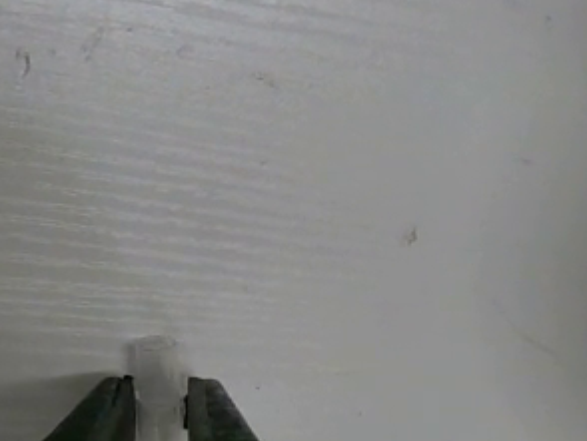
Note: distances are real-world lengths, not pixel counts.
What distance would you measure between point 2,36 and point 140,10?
2.4cm

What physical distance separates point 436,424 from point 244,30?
0.319ft

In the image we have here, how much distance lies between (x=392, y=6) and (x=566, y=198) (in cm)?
6.1

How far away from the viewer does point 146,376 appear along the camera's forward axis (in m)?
0.146

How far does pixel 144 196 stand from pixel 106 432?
4.7 cm

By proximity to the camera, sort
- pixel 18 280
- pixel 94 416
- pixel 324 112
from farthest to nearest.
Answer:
pixel 324 112, pixel 18 280, pixel 94 416

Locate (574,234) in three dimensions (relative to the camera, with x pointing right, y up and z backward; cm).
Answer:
(6.3, -0.4, -18.6)

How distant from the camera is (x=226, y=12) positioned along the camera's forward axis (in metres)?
0.141

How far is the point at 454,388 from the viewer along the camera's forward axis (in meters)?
0.180

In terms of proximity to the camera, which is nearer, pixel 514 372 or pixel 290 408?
pixel 290 408

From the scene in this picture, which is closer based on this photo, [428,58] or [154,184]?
[154,184]

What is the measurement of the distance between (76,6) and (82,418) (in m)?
0.067

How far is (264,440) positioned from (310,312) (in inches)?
1.13

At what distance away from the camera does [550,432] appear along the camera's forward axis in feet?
0.643

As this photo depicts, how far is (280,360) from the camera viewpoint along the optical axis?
15.9 cm

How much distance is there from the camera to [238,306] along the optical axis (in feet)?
0.500

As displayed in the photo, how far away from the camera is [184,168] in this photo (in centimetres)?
14.2

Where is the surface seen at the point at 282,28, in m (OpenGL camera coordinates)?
(-0.002, 0.034, -0.146)

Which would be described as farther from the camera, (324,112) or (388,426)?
(388,426)

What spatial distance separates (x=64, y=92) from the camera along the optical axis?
13.1cm

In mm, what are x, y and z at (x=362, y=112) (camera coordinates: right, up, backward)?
(13, 20, -157)

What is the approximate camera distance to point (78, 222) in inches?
5.34

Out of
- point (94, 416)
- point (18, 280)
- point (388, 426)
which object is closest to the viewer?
point (94, 416)
